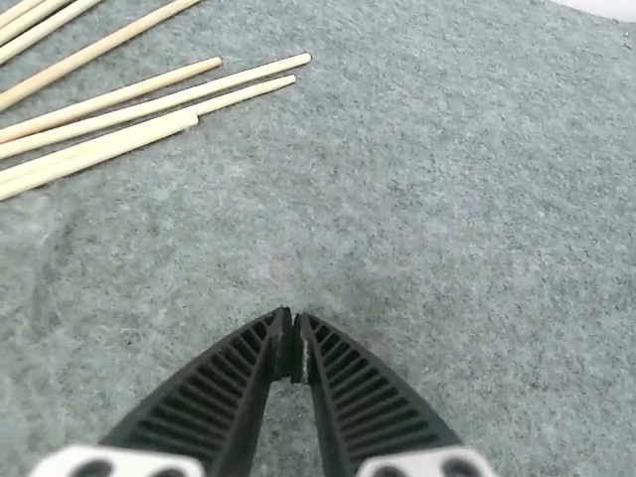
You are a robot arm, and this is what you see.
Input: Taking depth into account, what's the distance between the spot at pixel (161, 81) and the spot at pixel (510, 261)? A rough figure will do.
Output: That's roughly 20 centimetres.
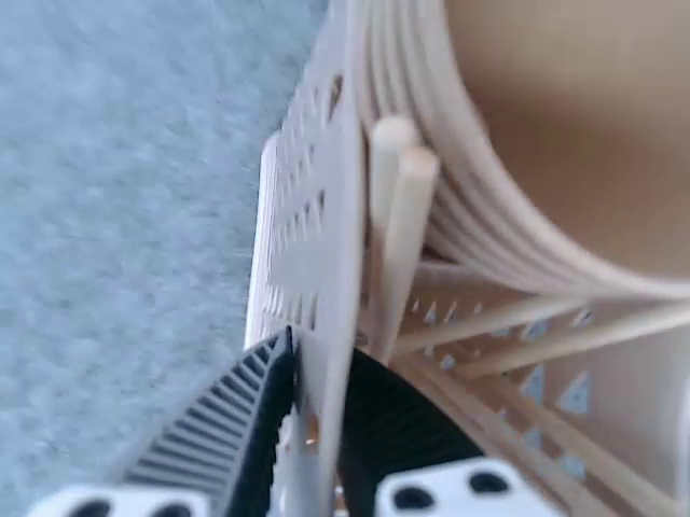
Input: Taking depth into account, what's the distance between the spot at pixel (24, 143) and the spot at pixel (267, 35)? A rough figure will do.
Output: That's roughly 14 centimetres.
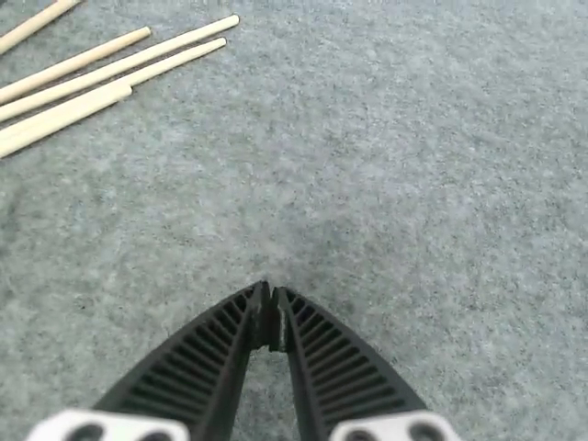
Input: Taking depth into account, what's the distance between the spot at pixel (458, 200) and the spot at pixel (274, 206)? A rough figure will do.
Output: That's roughly 10 centimetres.
